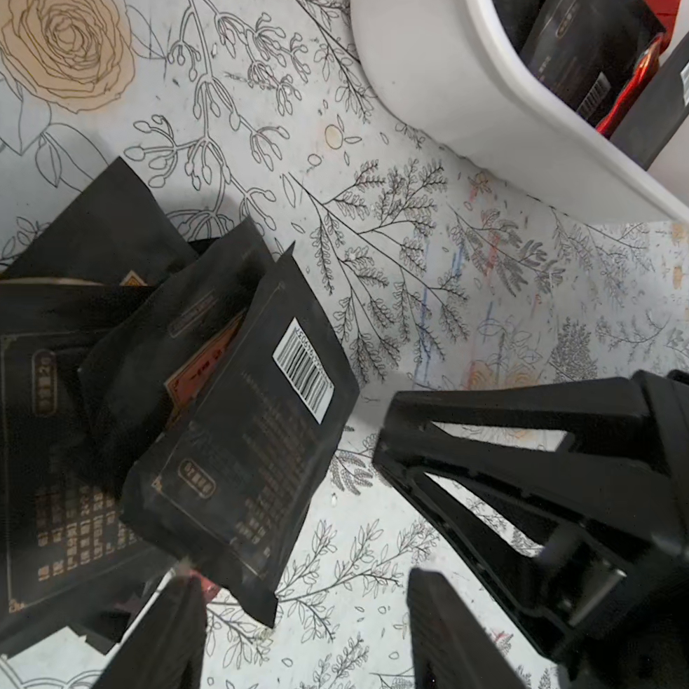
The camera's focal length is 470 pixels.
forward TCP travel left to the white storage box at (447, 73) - 0.12 metres.
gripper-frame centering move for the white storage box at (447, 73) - 0.05 metres right, 0.09 metres up.
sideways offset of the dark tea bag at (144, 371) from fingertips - 0.04 metres left.
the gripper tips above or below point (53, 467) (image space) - Below.
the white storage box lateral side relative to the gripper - Right.
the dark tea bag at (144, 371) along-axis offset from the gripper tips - 0.04 metres.
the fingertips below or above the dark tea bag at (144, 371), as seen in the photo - Below.
